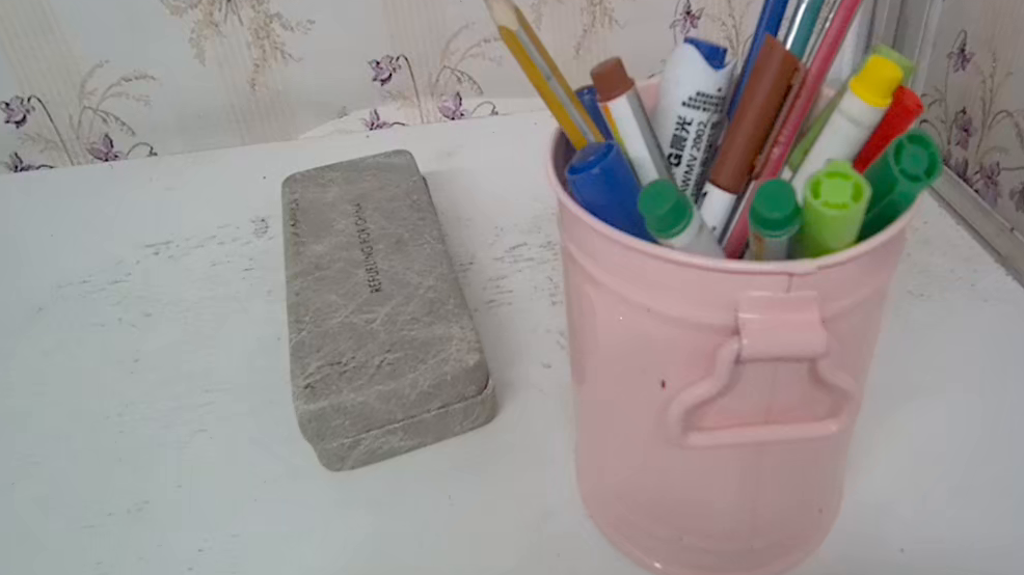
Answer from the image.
[request] A bar sliding in from the right side of the image would reach which one last, the grey block at pixel (389,377) or the pink cup?
[reply] the grey block
[request] If a function returns true when its first argument is nearer the camera, does `check(the pink cup, the grey block at pixel (389,377))` return true?
[reply] yes
[request] The gripper is over the pink cup and must go to the grey block at pixel (389,377). Which way across the image should it move, right or left?
[reply] left
[request] Would a depth camera at this viewpoint give the grey block at pixel (389,377) a lesser depth reading than the pink cup?
[reply] no
